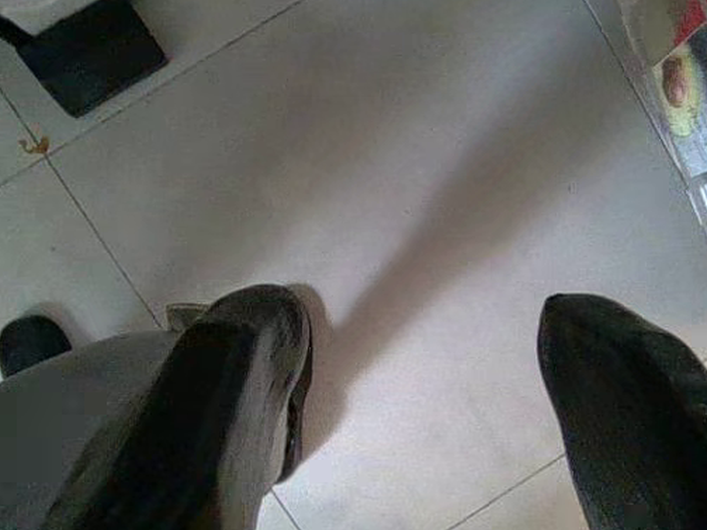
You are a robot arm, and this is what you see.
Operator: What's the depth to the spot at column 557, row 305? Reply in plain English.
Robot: 9.2cm from the camera.
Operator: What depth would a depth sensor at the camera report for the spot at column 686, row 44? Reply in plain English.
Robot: 48.1cm, roughly.
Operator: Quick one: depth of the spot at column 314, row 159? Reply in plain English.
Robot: The camera is 61.5cm from the spot at column 314, row 159.
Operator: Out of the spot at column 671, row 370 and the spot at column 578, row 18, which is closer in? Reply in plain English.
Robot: Pretty sure it's the spot at column 671, row 370.
